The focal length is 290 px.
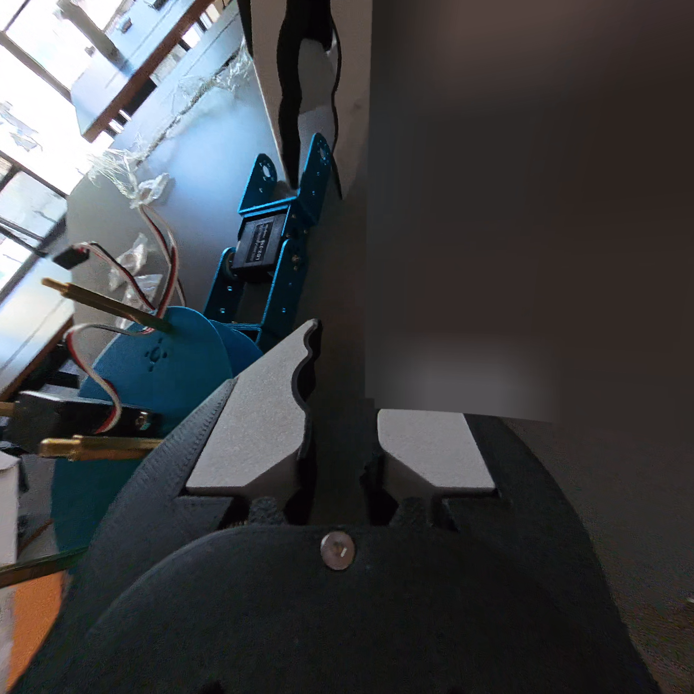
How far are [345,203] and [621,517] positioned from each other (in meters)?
0.21

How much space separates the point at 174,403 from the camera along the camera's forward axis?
0.12 meters

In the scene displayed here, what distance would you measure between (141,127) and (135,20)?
4.104 ft

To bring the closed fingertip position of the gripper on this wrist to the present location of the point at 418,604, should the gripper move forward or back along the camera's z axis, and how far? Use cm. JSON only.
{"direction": "back", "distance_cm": 10.9}

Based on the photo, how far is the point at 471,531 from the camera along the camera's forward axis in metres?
0.06

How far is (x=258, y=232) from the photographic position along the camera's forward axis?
0.20 meters

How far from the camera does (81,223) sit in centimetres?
42.2

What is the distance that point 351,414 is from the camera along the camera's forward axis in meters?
0.15

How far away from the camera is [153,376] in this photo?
0.447ft

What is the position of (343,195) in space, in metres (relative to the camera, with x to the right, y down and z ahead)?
(-0.002, -0.095, 0.183)

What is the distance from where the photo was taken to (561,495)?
0.06 metres

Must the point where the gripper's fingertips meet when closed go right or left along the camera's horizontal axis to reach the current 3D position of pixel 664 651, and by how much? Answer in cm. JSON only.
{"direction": "right", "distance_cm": 9.2}

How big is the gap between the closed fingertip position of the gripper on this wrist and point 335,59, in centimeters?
19.8

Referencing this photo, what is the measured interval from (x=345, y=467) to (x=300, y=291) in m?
0.11

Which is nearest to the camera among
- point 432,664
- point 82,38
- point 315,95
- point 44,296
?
point 432,664

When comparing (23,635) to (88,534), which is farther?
(23,635)

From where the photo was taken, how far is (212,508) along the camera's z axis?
0.06 metres

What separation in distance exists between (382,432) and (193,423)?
51 millimetres

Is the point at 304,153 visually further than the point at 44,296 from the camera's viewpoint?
No

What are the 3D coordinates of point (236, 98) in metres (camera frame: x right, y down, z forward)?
(-0.127, -0.284, 0.333)

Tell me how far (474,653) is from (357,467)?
0.10 metres

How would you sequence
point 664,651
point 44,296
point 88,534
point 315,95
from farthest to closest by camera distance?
point 44,296 → point 315,95 → point 88,534 → point 664,651

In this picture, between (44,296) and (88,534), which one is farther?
(44,296)

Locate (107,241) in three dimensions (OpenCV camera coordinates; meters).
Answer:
(-0.295, -0.130, 0.359)

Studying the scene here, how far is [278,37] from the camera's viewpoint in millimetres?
149

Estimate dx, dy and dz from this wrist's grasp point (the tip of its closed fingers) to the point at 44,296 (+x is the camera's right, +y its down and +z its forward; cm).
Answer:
(-152.8, -24.1, 131.9)

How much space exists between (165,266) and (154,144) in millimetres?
235
